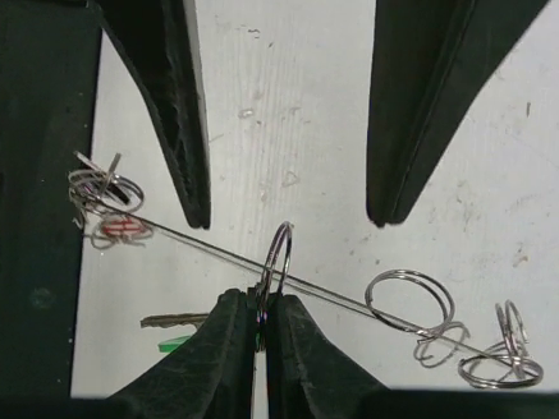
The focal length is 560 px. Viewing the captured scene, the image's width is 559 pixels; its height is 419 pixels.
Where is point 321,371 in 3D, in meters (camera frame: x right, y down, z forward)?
(0.007, 0.026, 0.087)

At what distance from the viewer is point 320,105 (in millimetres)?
432

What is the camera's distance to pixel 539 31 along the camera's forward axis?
0.476 m

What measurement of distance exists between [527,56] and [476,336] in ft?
0.784

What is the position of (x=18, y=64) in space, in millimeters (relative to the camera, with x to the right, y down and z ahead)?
(-180, -100, 382)

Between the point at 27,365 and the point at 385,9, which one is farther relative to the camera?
the point at 27,365

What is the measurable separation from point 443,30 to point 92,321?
1.185 ft

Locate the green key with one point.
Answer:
(172, 342)

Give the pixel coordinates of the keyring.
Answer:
[371,297]

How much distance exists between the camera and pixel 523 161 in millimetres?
471

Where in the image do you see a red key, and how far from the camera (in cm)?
(122, 229), 39.8 cm

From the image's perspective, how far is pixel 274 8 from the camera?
1.395 feet

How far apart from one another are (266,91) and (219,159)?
0.063 metres

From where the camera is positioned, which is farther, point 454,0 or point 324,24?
point 324,24

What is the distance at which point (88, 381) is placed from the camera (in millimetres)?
392

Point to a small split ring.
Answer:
[278,261]

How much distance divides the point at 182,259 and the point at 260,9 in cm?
19.7

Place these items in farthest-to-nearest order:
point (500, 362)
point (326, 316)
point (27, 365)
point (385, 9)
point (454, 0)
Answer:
1. point (500, 362)
2. point (326, 316)
3. point (27, 365)
4. point (385, 9)
5. point (454, 0)

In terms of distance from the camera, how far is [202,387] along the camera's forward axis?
79mm

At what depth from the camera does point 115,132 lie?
1.305 ft

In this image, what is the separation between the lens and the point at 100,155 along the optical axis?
0.395 metres
